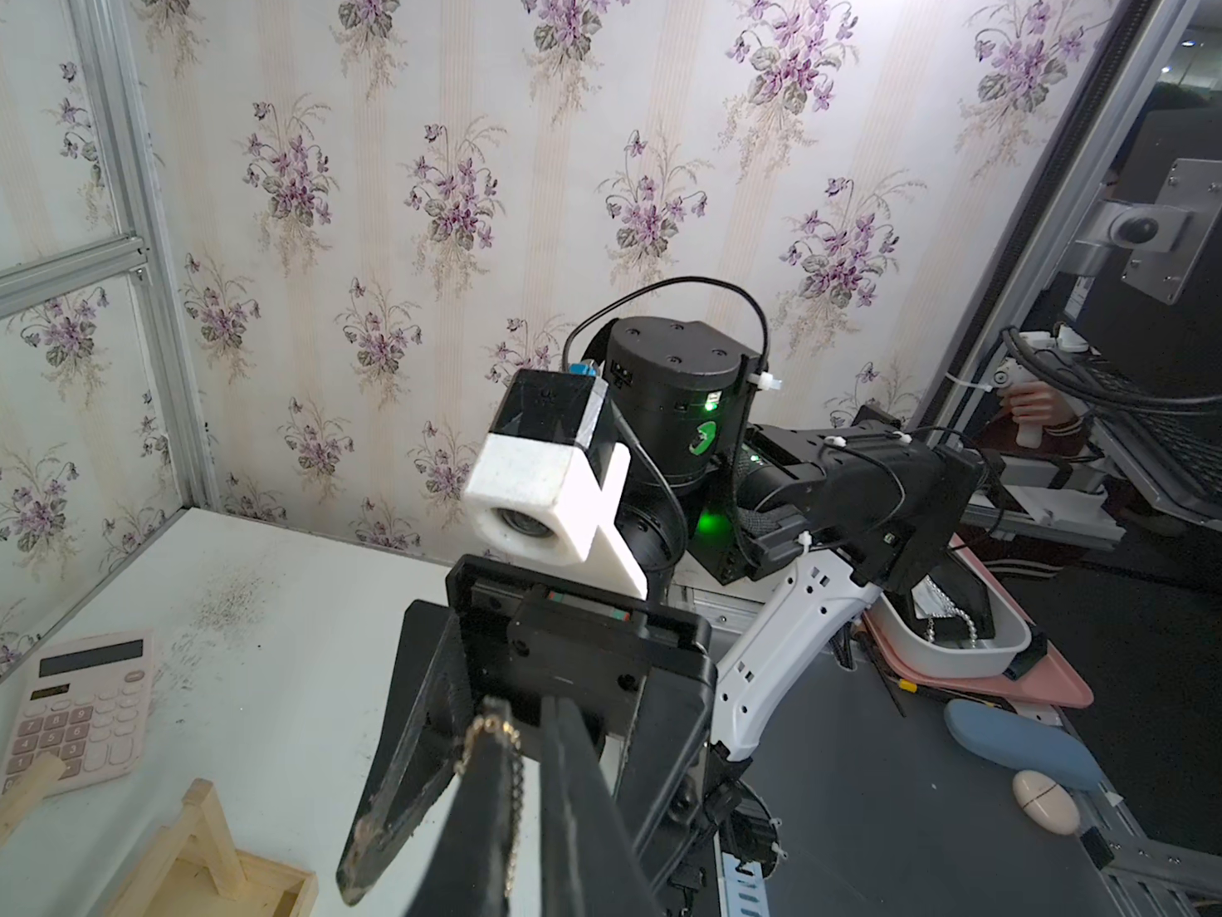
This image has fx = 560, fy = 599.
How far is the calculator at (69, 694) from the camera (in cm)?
58.3
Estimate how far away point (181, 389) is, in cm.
84.2
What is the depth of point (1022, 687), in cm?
75.2
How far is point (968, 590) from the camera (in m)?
0.799
